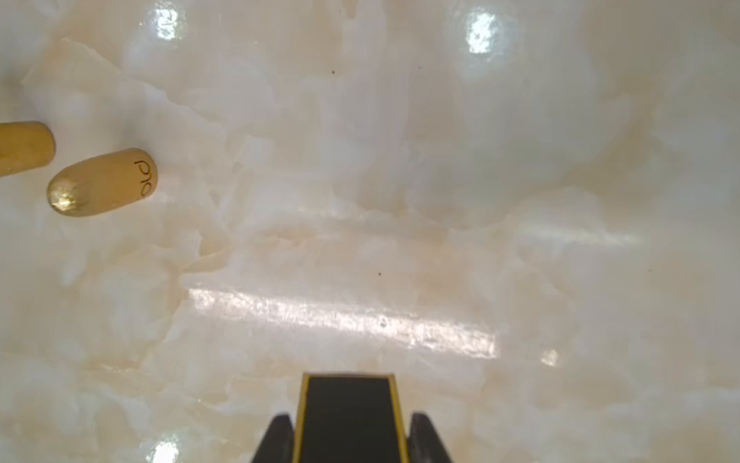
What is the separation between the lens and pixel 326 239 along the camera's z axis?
0.575 ft

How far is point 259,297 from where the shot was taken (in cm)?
18.6

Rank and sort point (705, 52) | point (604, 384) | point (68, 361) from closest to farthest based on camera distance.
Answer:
1. point (705, 52)
2. point (604, 384)
3. point (68, 361)

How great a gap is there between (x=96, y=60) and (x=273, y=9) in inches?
2.93

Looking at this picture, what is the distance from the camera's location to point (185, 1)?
15.9 centimetres

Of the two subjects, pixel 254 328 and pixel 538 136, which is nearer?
pixel 538 136

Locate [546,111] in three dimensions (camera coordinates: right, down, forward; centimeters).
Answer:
(5.8, -3.8, 15.3)

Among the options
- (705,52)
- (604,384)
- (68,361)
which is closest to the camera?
(705,52)

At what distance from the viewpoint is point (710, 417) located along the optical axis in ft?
0.568

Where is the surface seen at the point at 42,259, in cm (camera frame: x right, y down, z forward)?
(-14.3, 1.1, 19.7)

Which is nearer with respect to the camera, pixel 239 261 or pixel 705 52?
pixel 705 52

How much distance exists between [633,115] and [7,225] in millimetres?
250

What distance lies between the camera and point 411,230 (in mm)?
170

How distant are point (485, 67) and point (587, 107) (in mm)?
35

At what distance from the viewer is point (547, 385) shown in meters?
0.178

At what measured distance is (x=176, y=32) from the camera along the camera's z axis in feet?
0.534

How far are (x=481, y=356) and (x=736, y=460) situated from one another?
93 mm

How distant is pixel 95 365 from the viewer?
0.678 ft

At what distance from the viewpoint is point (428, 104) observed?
0.157 metres

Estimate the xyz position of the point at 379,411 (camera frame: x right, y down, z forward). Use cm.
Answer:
(0.2, 3.4, 9.9)

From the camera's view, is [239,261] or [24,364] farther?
[24,364]

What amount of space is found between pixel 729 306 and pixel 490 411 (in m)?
0.087

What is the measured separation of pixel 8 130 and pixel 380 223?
0.141 m
